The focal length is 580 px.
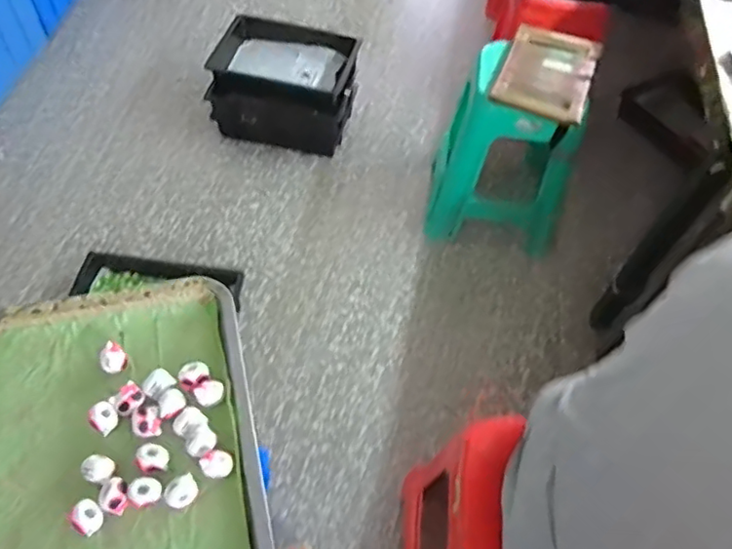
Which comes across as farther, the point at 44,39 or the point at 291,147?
the point at 44,39

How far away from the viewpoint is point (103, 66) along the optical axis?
2.131m

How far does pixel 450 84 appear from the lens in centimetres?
212.7

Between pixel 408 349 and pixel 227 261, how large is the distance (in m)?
0.568

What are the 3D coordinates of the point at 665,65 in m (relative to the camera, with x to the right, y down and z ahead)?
(1.000, -0.694, 2.032)

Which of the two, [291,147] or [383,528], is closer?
[383,528]

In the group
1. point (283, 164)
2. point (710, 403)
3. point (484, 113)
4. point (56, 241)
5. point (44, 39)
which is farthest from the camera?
point (44, 39)

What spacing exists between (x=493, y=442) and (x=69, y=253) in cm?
135.0

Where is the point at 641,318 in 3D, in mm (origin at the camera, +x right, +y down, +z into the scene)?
(304, 50, 651)

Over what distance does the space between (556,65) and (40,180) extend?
60.06 inches

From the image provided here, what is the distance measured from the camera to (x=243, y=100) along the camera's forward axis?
1879mm

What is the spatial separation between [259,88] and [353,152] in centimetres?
35.2

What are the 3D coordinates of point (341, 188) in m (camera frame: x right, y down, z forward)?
(-0.078, -0.263, 1.833)

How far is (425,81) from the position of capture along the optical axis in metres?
2.130

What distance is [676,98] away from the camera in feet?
6.417

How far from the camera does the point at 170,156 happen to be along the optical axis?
74.02 inches

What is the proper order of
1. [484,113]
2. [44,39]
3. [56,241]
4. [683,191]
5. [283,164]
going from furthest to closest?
1. [44,39]
2. [283,164]
3. [56,241]
4. [484,113]
5. [683,191]

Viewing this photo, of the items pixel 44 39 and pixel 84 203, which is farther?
pixel 44 39

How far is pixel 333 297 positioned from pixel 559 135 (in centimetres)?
70.9

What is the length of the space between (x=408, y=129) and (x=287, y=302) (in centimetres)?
76.1

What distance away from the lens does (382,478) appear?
133.6cm

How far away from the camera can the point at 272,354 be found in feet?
4.914

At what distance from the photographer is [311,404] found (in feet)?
4.714
